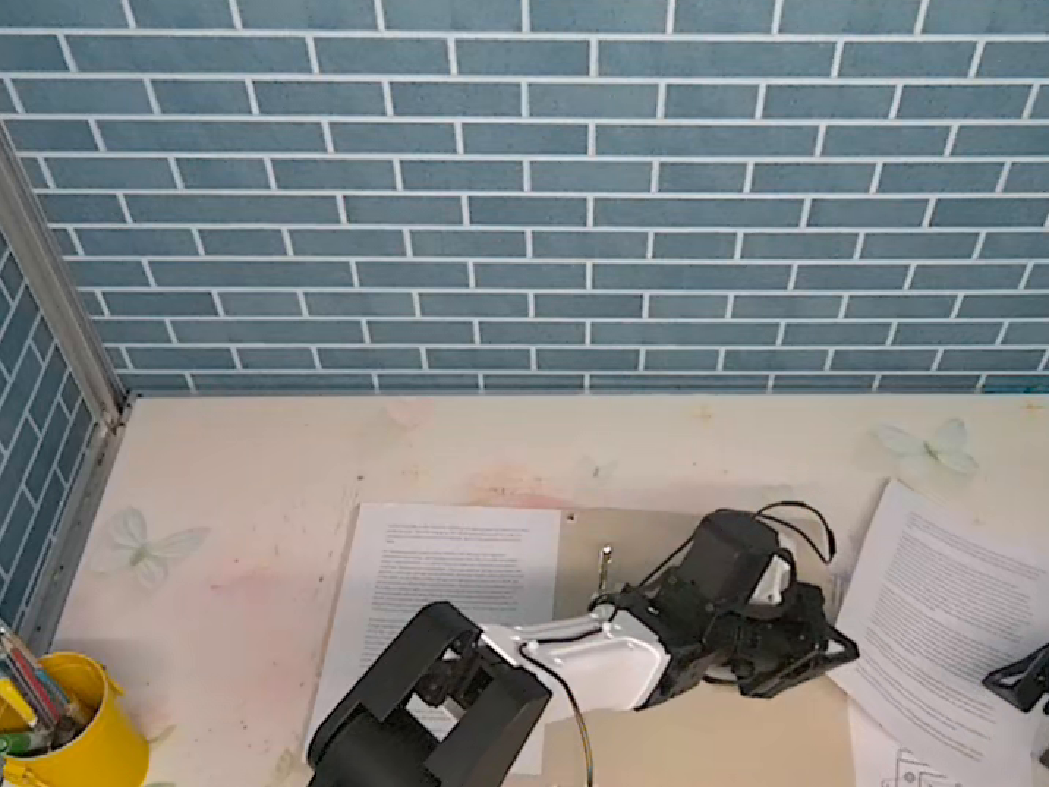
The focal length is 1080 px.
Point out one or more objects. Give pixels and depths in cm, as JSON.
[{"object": "yellow pen cup", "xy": [62, 727], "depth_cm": 82.6}]
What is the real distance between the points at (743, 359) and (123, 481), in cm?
70.4
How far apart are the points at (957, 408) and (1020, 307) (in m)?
0.128
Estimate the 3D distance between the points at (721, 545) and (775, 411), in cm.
48.3
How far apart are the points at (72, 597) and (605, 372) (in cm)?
61.8
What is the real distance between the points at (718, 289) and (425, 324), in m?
0.326
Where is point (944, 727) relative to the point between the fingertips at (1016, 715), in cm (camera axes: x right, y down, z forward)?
-4.2, 2.2, 5.7
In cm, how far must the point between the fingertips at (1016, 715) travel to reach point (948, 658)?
11.5
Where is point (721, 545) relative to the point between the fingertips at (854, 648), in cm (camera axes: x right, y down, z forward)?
-14.0, -10.0, -15.8
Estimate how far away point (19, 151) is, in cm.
103.5
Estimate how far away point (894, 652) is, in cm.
102.5
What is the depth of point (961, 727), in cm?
97.4
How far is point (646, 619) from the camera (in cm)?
79.6
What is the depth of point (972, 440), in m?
1.224
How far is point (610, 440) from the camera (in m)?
1.206
